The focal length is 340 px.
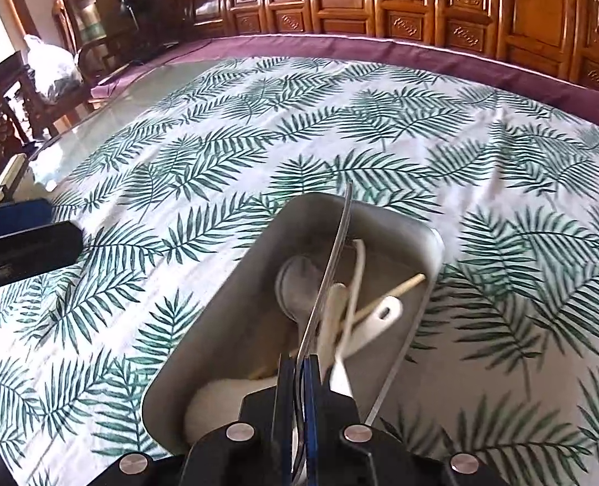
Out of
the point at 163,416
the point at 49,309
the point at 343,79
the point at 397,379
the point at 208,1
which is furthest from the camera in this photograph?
the point at 208,1

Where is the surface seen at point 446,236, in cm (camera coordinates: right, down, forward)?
(13.1, -0.8, 28.7)

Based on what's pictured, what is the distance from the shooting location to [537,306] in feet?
0.74

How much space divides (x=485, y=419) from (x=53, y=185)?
689mm

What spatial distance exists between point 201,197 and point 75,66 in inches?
65.90

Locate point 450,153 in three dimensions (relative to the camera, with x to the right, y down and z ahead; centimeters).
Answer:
(17.6, -10.9, 36.7)

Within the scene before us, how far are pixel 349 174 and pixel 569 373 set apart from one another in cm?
28.7

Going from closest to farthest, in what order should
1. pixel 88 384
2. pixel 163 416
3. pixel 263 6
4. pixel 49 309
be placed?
pixel 163 416, pixel 88 384, pixel 49 309, pixel 263 6

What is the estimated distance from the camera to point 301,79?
564mm

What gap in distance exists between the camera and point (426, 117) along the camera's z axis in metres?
0.43

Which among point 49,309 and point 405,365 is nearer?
point 405,365

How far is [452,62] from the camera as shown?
849 mm

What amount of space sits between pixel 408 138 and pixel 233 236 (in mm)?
243

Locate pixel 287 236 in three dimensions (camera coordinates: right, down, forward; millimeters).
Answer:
(-9, -5, 267)

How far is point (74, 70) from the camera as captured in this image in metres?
1.33

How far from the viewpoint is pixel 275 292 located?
0.27 m

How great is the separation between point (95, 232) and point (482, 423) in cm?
43.7

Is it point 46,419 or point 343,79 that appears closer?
point 46,419

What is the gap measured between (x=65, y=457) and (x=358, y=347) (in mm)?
259

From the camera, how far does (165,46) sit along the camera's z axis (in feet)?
4.92

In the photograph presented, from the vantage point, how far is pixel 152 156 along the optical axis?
1.520 ft

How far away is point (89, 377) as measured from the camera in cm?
24.2

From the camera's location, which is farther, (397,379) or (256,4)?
(256,4)
